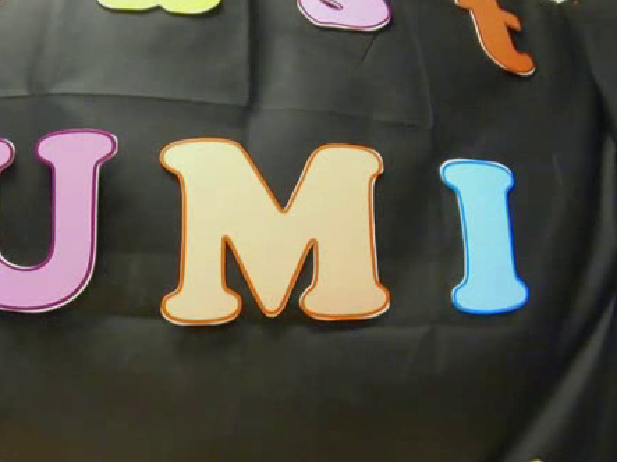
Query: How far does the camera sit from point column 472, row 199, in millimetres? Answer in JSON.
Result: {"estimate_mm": 761}
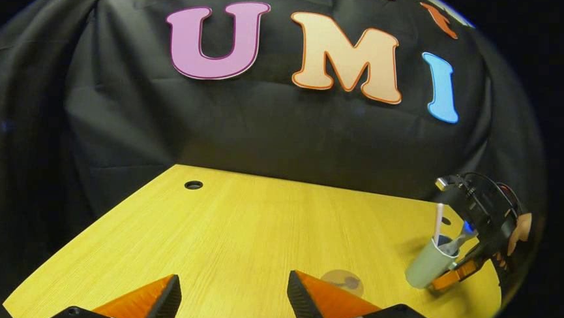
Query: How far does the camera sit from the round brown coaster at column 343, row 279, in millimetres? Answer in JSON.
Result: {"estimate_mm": 296}
